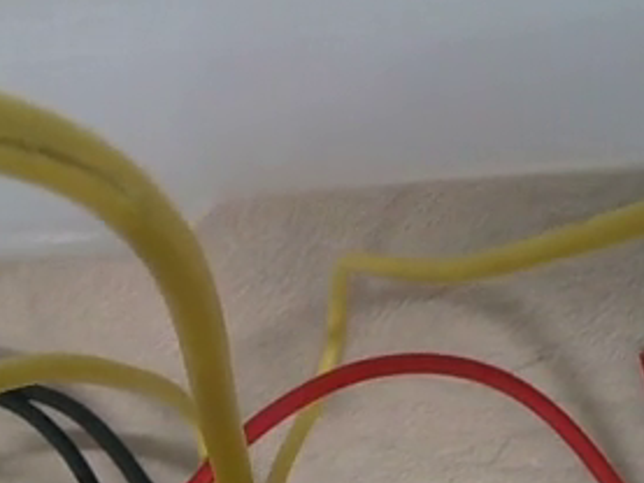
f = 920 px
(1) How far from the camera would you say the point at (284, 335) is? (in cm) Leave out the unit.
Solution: 15.9
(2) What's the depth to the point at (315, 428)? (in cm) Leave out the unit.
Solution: 15.8
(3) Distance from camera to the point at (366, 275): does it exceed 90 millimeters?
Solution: Yes.
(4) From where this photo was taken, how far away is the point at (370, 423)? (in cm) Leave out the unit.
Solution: 15.6
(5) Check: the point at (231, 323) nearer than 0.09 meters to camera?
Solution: No.
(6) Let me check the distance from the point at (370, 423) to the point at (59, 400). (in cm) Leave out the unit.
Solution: 5.6
